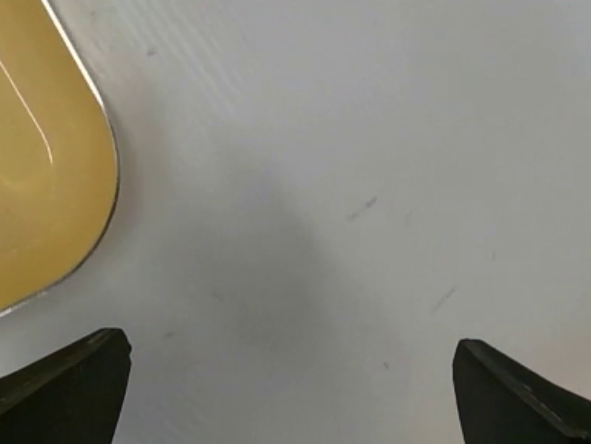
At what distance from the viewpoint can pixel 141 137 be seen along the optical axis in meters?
0.24

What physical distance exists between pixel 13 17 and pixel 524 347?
276 mm

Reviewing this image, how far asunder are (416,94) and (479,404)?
18.2cm

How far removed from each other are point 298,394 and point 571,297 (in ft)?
0.52

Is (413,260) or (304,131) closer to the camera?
(304,131)

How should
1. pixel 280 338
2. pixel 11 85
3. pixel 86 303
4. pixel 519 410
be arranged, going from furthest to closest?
pixel 280 338
pixel 86 303
pixel 11 85
pixel 519 410

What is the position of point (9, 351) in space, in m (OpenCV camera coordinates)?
(-0.115, 0.052, 0.240)

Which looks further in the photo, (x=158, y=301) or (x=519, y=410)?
(x=158, y=301)

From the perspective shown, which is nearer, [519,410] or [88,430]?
[519,410]

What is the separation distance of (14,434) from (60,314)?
158 millimetres

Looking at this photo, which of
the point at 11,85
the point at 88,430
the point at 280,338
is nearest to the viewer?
the point at 88,430

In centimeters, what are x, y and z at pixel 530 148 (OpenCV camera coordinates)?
(11.6, -3.6, 29.7)

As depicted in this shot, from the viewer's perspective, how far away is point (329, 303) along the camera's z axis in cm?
27.7

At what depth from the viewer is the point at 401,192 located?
0.920 ft

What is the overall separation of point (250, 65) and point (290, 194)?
0.182ft

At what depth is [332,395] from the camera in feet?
0.93

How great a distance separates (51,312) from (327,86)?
0.486ft

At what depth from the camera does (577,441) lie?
0.08 m

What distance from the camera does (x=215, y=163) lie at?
25.4 centimetres

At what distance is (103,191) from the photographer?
235 millimetres

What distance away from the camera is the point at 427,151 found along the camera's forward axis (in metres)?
0.28

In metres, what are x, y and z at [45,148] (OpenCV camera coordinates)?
(-0.093, -0.027, 0.229)

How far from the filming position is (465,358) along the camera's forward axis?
5.25 inches
